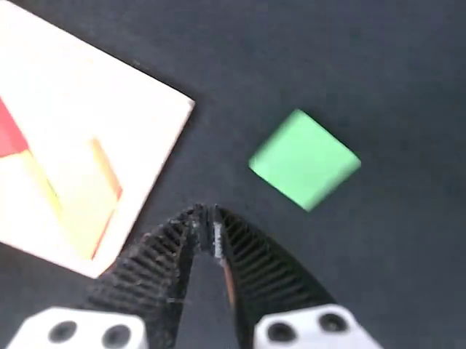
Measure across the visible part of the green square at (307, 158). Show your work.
Actual span ≈ 3.7 cm
Opposite edges: (280, 190), (330, 134)
Span in the image = √((330 − 280)² + (190 − 134)²) = 75 px
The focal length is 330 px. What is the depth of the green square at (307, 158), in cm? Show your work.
Distance = focal length × actual span ÷ span in the image = 330 × 3.7 ÷ 75 = 16.3 cm
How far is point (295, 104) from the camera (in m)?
0.158
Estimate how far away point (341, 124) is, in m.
0.161
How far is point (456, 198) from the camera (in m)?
0.178
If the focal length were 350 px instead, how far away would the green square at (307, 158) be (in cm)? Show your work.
Distance = focal length × actual span ÷ span in the image = 350 × 3.7 ÷ 75 = 17.3 cm
